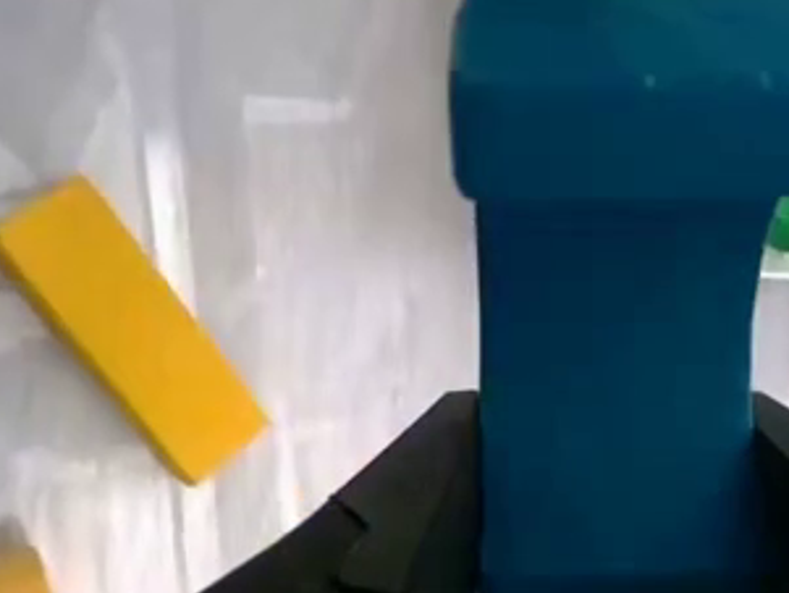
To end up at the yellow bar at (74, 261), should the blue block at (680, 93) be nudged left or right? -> left
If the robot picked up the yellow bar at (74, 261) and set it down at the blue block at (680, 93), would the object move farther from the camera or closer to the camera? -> closer
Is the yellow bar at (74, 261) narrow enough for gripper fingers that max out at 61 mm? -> yes
